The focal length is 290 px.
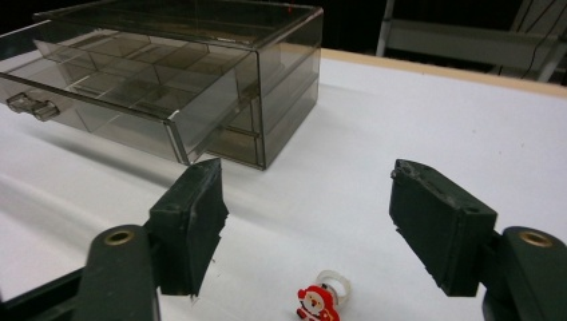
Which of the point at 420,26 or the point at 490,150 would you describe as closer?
the point at 490,150

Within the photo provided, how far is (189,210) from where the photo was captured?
0.07 m

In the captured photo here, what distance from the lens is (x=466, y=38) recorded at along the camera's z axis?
1344 millimetres

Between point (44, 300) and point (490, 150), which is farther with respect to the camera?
point (490, 150)

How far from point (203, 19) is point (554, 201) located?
1.171ft

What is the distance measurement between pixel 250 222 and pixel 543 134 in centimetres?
29.9

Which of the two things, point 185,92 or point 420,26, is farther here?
point 420,26

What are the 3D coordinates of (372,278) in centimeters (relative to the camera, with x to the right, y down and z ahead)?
(5.4, 7.2, 17.5)

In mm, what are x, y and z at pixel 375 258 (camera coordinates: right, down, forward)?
(59, 63, 186)

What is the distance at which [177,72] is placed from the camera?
22.1 cm

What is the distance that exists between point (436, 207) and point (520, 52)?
5.478 feet

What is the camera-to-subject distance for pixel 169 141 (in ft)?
0.48

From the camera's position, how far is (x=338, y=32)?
5.519 feet

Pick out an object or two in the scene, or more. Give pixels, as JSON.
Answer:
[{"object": "small Santa ring", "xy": [321, 298]}]

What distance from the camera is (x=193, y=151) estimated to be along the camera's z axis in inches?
6.21

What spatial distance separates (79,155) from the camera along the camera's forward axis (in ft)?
0.90

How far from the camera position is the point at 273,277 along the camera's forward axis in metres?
0.18

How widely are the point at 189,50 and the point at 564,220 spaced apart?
0.30m
